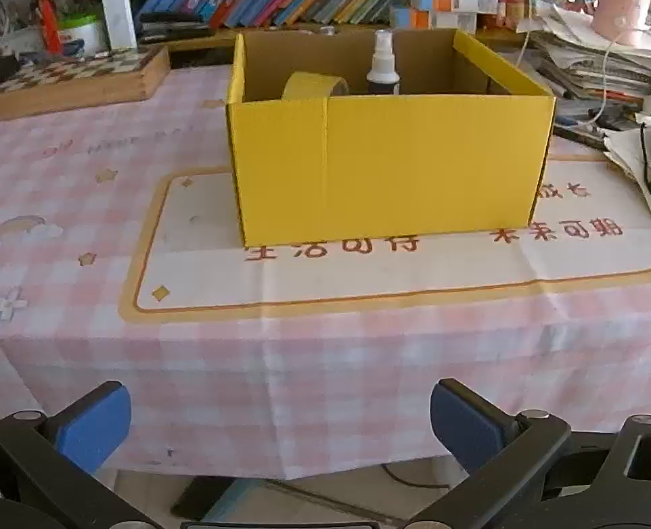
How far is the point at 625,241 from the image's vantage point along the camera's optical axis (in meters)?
0.40

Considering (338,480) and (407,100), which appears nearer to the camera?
(407,100)

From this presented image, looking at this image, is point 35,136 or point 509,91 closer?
point 509,91

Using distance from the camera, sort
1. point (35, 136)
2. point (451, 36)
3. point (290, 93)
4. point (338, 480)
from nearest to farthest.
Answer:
point (290, 93) → point (451, 36) → point (35, 136) → point (338, 480)

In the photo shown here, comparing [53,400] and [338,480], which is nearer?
[53,400]

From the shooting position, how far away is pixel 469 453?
108 millimetres

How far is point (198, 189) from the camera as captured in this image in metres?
0.46

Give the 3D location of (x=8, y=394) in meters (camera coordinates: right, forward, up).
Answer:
(-0.258, 0.346, -0.108)

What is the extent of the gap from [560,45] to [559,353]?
535 mm

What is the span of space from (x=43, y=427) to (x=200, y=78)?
2.376 feet

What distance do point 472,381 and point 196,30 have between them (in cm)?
72.4

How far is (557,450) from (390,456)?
0.35 metres

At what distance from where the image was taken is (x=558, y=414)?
0.39 meters

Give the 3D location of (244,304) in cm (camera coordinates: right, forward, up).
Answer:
(-5.5, 34.2, -2.8)

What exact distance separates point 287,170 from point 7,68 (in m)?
0.72

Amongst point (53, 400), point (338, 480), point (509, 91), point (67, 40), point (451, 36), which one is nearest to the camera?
point (53, 400)

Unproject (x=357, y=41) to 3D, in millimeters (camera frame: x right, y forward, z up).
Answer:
(37, 493, 233)

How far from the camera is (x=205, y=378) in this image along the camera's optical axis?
33.4 cm

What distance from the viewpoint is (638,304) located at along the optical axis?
33.7 centimetres

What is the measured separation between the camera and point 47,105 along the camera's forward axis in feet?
2.11

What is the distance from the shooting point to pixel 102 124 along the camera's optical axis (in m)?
0.60

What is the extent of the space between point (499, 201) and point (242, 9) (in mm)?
635

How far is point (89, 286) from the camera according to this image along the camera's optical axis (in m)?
0.35
